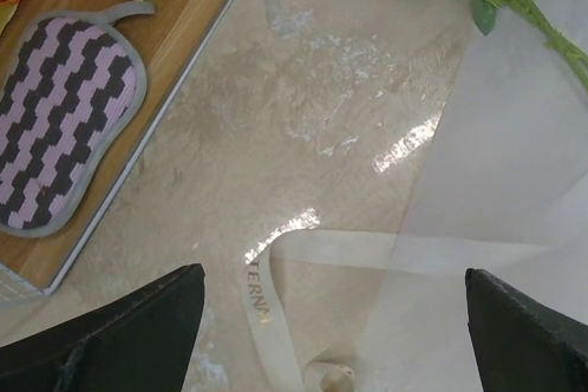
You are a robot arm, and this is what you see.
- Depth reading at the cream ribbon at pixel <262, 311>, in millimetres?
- 314 millimetres
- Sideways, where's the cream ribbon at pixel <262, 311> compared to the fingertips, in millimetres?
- Left 57 millimetres
